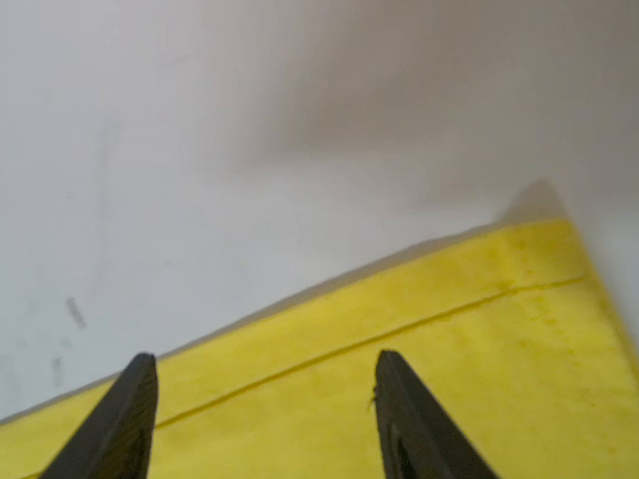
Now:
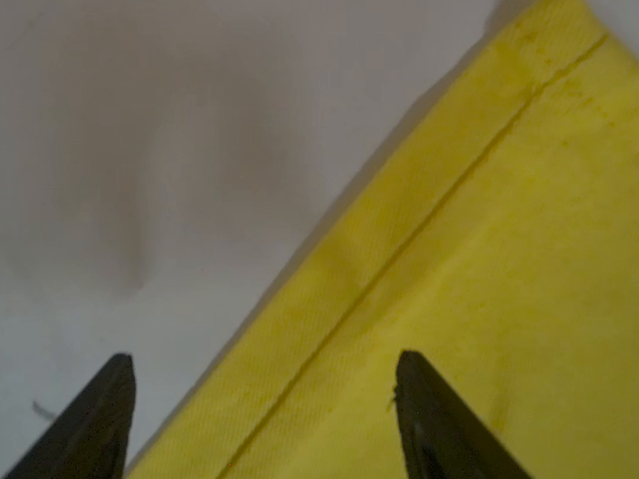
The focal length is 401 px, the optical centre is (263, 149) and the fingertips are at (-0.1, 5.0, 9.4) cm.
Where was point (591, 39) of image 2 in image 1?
[571, 274]
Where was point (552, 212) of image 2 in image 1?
[488, 392]
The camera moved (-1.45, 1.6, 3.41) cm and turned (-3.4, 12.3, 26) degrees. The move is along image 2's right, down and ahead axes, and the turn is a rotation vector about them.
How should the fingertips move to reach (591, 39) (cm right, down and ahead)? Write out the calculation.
Match in image 1: (571, 274)
Lens distortion: small
With the camera's turn undone = (571, 274) rotated by (3.4, -12.3, -26) degrees = (467, 125)
Shift in x = 467 - 591 = -124 px
Pixels from centre = 467 - 263 = 204 px
Depth = (focal length * move right - pixels from centre * move ahead) / shift = (401 * (-1.45) - 204 * 3.41) / (-124) = (-581.45 - 695.64) / (-124) = -1277.09 / (-124) = 10.3 cm
Right of the camera = (x - centre x) * depth / focal length = (591 - 263) * 10.3 / 401 = 8.4 cm
Down from the camera = (y - centre y) * depth / focal length = (39 - 149) * 10.3 / 401 = -2.8 cm
Offset = (right, down, depth) - fingertips = (8.4, -2.8, 10.3) - (-0.1, 5.0, 9.4) = (8.5, -7.8, 0.9) cm
Between the fingers? no
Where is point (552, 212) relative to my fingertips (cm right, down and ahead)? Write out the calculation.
Match in image 1: (488, 392)
Lens distortion: small
With the camera's turn undone = (488, 392) rotated by (3.4, -12.3, -26) degrees = (449, 249)
Shift in x = 449 - 552 = -103 px
Pixels from centre = 449 - 263 = 186 px
Depth = (focal length * move right - pixels from centre * move ahead) / shift = (401 * (-1.45) - 186 * 3.41) / (-103) = (-581.45 - 634.26) / (-103) = -1215.71 / (-103) = 11.8 cm
Right of the camera ≈ 8.5 cm
Down from the camera ≈ 1.7 cm
Offset = (right, down, depth) - fingertips = (8.5, 1.7, 11.8) - (-0.1, 5.0, 9.4) = (8.6, -3.3, 2.4) cm
Between the fingers? no
